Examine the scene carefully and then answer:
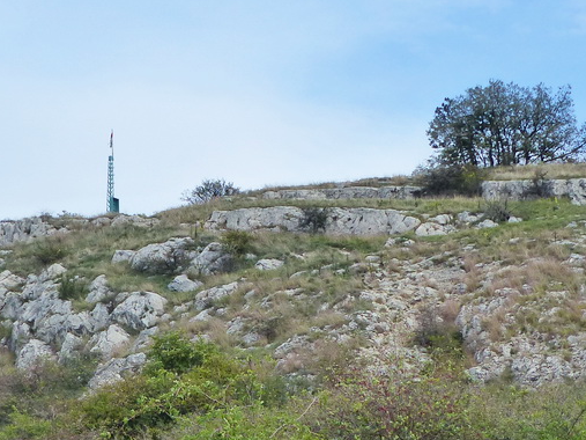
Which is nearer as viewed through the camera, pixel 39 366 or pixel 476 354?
pixel 476 354

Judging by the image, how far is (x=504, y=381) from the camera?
2947 cm

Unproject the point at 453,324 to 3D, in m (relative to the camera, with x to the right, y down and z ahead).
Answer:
(6.10, 4.07, 36.02)

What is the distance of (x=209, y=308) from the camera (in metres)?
44.3

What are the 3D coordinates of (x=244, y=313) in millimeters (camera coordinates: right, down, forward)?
(-2263, 4303, 41832)

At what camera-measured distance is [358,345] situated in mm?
34929

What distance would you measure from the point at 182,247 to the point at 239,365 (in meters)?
24.6

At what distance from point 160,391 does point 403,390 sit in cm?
920

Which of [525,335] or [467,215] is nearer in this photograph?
[525,335]

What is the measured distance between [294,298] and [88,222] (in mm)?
29653

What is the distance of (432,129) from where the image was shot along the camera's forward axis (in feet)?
258

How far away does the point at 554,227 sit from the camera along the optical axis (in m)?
48.1

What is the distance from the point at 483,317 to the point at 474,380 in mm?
5433

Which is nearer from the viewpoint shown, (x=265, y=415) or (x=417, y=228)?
(x=265, y=415)

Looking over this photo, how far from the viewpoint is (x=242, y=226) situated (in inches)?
2385

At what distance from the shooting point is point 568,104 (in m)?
80.2

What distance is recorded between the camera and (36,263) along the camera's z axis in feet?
185

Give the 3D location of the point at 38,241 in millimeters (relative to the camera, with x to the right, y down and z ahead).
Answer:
(-17644, 1487, 61721)

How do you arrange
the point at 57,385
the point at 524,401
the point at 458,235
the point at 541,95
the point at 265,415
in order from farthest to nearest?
the point at 541,95 → the point at 458,235 → the point at 57,385 → the point at 524,401 → the point at 265,415

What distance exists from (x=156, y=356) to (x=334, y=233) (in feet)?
90.0

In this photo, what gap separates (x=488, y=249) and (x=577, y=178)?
57.1 feet

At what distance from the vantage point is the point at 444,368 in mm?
26876

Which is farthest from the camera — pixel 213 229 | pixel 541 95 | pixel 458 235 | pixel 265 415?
pixel 541 95
